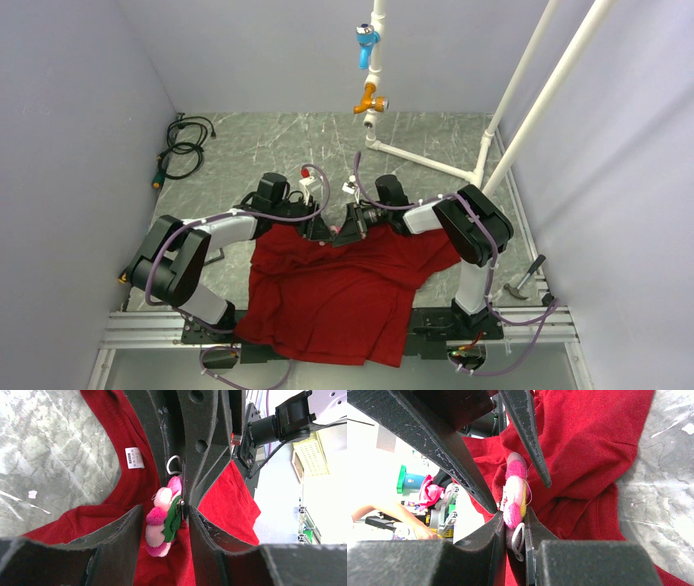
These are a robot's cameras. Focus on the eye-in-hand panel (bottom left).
jaw tip to the brooch at (161, 516) distance	2.4 cm
